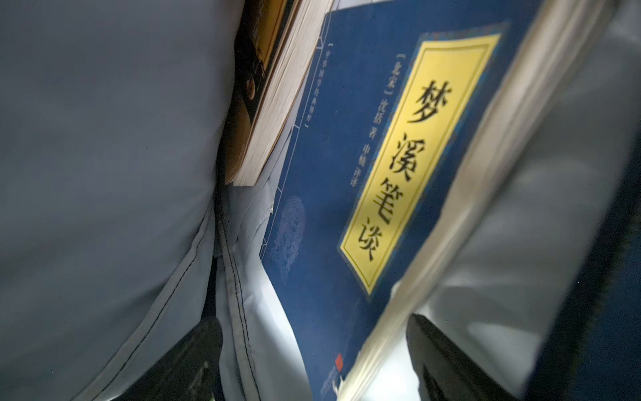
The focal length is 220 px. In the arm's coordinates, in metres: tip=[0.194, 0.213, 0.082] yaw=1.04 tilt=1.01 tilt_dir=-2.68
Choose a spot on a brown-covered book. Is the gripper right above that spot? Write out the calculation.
Brown-covered book: at (274, 104)
Going straight down, the gripper lands at: (364, 304)
Offset right in the image: about -0.099 m
Offset up in the image: about 0.130 m
Image right, in the arm's axes = (cos(yaw), sin(yaw)) = (cos(1.04), sin(1.04)) = (0.506, 0.862)
Image up, in the arm's axes = (-sin(yaw), cos(yaw)) = (-0.862, 0.506)
Move = offset right * image right + offset up * image up = -0.099 * (0.506, 0.862) + 0.130 * (-0.862, 0.506) = (-0.162, -0.020) m
Goal = tip + move = (0.194, 0.213) + (-0.162, -0.020) = (0.032, 0.193) m
Length of the move = sqrt((-0.162)^2 + (-0.020)^2) = 0.163 m
Lined up (within 0.02 m)? 0.163 >= 0.02, so no
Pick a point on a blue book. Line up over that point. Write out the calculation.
Blue book: at (347, 209)
Going straight down, the gripper lands at: (364, 304)
Offset right in the image: about -0.018 m
Offset up in the image: about 0.045 m
Image right, in the arm's axes = (cos(yaw), sin(yaw)) = (cos(1.04), sin(1.04)) = (0.506, 0.862)
Image up, in the arm's axes = (-sin(yaw), cos(yaw)) = (-0.862, 0.506)
Move = offset right * image right + offset up * image up = -0.018 * (0.506, 0.862) + 0.045 * (-0.862, 0.506) = (-0.048, 0.007) m
Goal = tip + move = (0.194, 0.213) + (-0.048, 0.007) = (0.146, 0.220) m
Length of the move = sqrt((-0.048)^2 + 0.007^2) = 0.049 m
Lined up already (within 0.02 m)? 0.049 >= 0.02, so no
